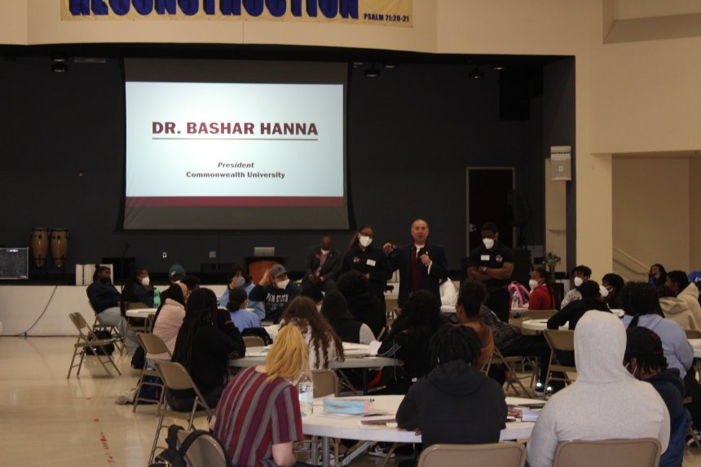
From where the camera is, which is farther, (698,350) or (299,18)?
(299,18)

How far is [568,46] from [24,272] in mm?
9069

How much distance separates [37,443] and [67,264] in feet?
34.1

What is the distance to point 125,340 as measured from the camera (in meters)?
11.6

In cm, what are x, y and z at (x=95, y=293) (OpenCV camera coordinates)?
(-298, 70, 1170)

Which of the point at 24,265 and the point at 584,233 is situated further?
the point at 24,265

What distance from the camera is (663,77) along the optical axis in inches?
498

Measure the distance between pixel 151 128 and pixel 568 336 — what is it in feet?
25.3

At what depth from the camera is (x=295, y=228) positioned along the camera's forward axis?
545 inches

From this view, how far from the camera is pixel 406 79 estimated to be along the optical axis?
699 inches

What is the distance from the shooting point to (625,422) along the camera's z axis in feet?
11.8

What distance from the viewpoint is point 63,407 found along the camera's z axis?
8555 millimetres

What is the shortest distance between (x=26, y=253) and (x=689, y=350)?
12187mm

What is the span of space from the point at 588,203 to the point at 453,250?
494 centimetres

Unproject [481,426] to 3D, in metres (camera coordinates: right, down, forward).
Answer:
(0.48, 0.71, 3.69)

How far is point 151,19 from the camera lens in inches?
482

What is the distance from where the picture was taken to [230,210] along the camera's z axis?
13859mm

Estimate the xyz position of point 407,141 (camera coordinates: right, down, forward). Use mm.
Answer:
(1017, -1629, 17719)

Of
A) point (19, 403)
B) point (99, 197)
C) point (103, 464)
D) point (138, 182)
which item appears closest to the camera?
point (103, 464)

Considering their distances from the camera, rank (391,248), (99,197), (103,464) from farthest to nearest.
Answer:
(99,197)
(391,248)
(103,464)

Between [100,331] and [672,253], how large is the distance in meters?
8.66

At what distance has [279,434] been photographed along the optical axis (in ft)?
12.5

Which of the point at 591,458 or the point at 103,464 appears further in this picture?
the point at 103,464
